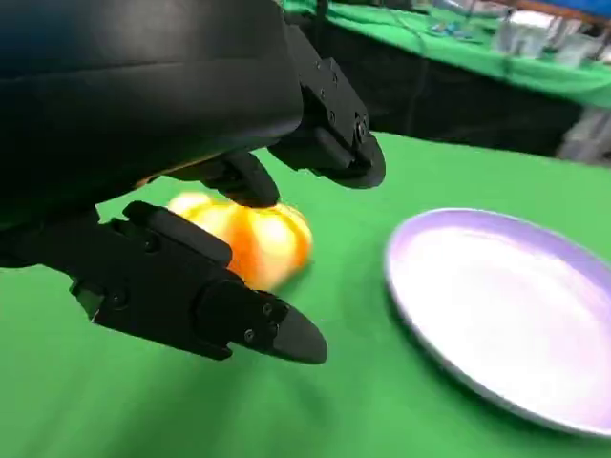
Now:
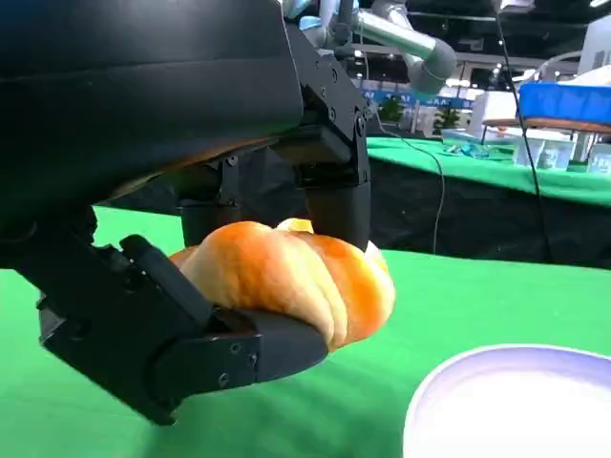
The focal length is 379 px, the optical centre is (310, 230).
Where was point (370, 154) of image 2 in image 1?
[357, 31]
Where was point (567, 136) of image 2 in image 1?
[548, 22]
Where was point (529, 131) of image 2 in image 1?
[513, 14]
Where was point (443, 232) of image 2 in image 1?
[418, 111]
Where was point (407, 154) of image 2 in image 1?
[393, 32]
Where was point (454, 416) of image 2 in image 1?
[410, 254]
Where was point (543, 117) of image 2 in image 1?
[528, 1]
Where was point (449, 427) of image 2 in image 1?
[405, 260]
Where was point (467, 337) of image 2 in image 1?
[424, 207]
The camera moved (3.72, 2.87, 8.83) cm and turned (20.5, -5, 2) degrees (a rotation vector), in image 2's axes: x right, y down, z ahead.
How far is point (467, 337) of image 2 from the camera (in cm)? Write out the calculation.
In image 1: (424, 207)
Lens distortion: small
With the camera's turn undone = (424, 207) rotated by (-20.5, 5, -2) degrees = (469, 343)
Disparity in y = 343 - 337 = 6 px, too small to triangulate
Depth ~ 27.9 cm
